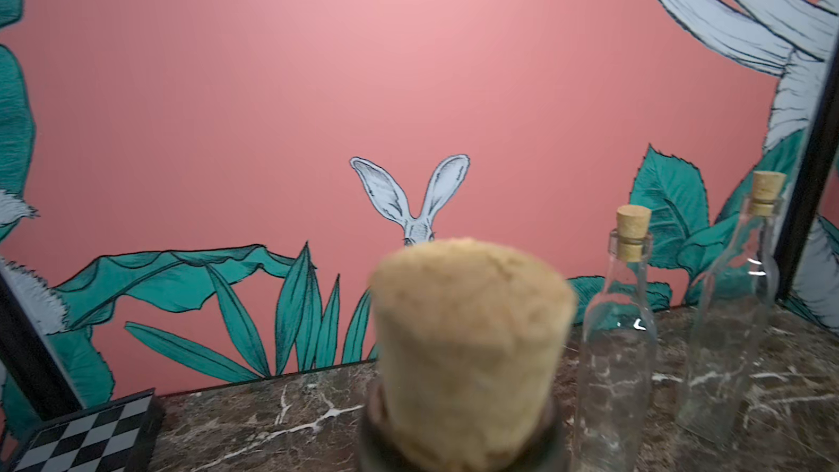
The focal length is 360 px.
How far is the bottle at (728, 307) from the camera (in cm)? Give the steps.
Real size ≈ 27.0 cm
Edges: (690, 431), (771, 172)
Size in the image = √((771 - 690)² + (431 - 172)²) = 271 px
Depth = focal length × real size / size in the image = 360 × 27.0 / 271 = 35.9 cm
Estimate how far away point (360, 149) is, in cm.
48.2
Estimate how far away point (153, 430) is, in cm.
44.7
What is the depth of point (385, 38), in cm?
44.5
